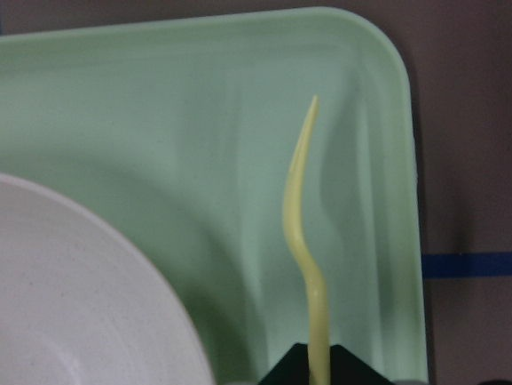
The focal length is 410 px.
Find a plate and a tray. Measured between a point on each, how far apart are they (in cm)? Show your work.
Plate: at (98, 331), depth ~ 17.2 cm
Tray: at (164, 124), depth ~ 17.2 cm
Gap across the image ~ 9.1 cm
Depth gap = 17.2 - 17.2 = 0.0 cm
Straight-line distance = sqrt(gap across the image**2 + depth gap**2) = sqrt(9.1**2 + 0.0**2) = 9.1 cm
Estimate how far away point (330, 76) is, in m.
0.168
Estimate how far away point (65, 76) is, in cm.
17.3
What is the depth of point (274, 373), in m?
0.120
